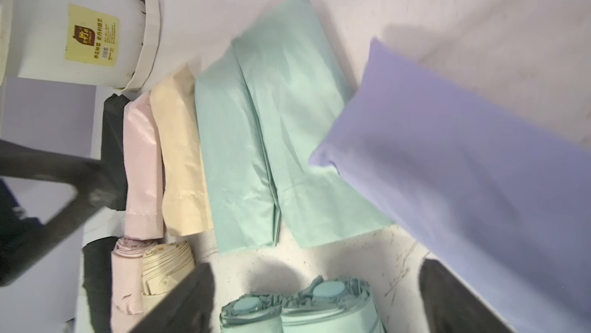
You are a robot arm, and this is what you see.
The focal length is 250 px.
Input: Shift the hand to face the mint green umbrella near column 334, row 328: how much over and up or down?
Output: Right 0.9 centimeters; down 6.0 centimeters
Input: Tell me the sideways distance I'd have to cover to line up with the pink sleeve near column 141, row 139.
Output: Left 23.0 centimeters
Input: Camera-to-mint green umbrella near column 334, row 328 range?
Output: 13.5 centimeters
Input: How far away along the pointing direction is the pink sleeve near column 141, row 139 from the gripper fingertips?
Output: 22.6 centimeters
